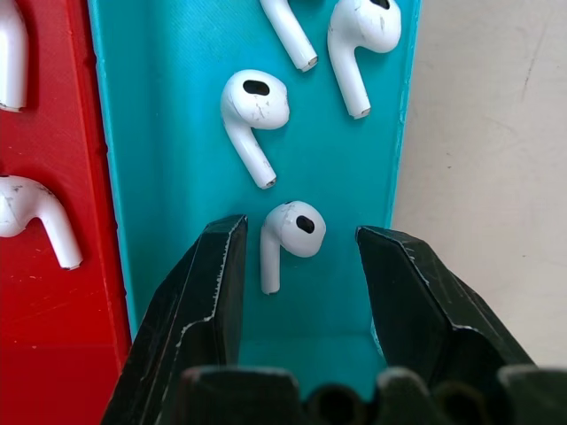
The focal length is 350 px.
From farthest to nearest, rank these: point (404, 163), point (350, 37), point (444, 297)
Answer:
point (404, 163), point (350, 37), point (444, 297)

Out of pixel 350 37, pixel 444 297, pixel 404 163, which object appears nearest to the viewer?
pixel 444 297

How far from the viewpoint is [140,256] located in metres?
0.077

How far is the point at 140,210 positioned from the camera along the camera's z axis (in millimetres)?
78

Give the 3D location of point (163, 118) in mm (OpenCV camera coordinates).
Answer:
(-30, -24, 90)

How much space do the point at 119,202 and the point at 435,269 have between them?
0.065m

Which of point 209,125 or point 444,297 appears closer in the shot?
point 444,297

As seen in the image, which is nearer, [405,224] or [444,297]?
[444,297]

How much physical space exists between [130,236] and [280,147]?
47mm

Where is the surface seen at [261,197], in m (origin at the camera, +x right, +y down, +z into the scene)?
(-0.005, -0.004, 0.102)

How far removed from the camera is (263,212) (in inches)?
4.06

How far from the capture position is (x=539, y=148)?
10.9 centimetres

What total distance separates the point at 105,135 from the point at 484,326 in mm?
78

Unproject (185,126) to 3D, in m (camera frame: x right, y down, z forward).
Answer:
(-0.025, -0.023, 0.093)

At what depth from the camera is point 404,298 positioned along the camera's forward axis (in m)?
0.074

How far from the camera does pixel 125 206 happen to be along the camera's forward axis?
7.1 centimetres

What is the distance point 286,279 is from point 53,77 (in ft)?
0.275

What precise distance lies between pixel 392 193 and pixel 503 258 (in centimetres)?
5.2

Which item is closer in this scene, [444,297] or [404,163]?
[444,297]

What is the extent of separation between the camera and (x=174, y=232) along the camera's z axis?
3.95 inches

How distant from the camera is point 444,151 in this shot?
106 mm

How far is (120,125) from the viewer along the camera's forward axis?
0.226 ft

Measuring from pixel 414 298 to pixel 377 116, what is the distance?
2.07 inches
